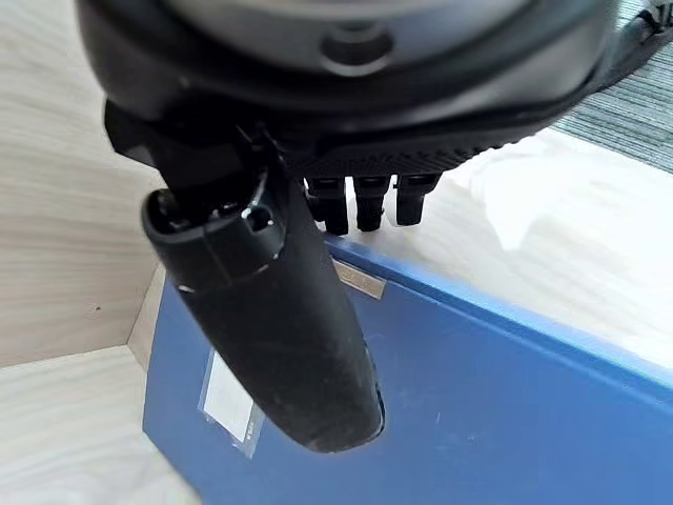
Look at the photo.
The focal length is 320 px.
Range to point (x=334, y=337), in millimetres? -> I'd estimate 74 mm.
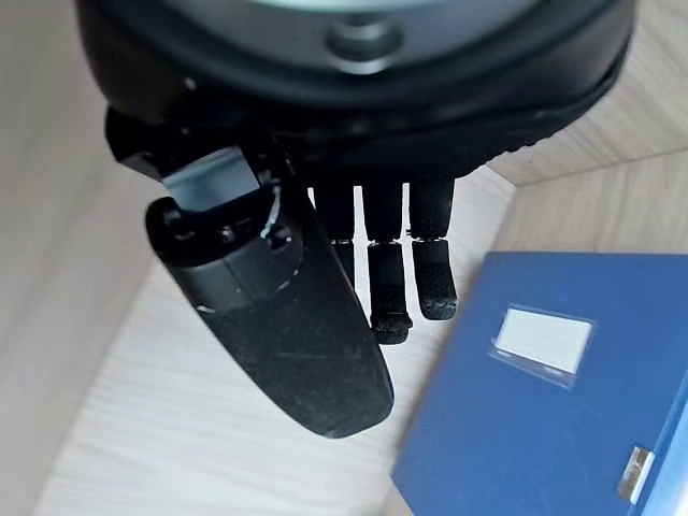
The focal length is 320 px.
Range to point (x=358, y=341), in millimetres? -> I'd estimate 78 mm.
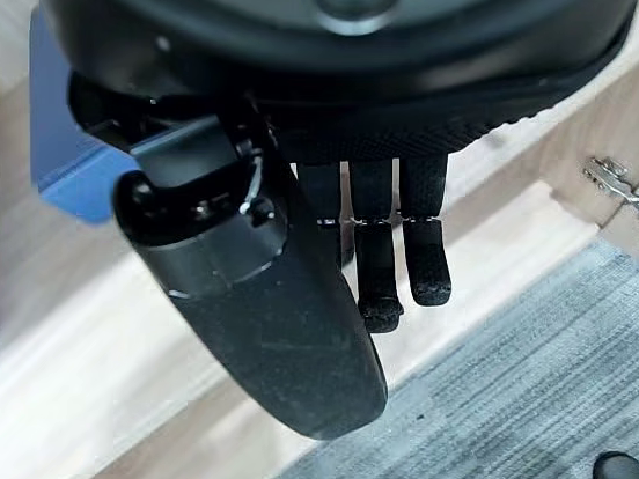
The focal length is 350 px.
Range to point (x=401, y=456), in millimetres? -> I'd estimate 544 mm.
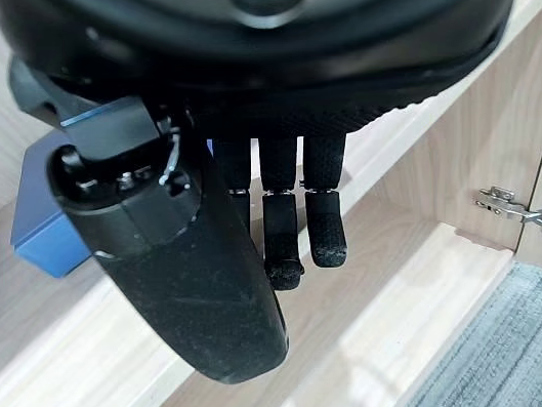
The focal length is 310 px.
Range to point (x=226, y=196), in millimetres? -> I'd estimate 67 mm.
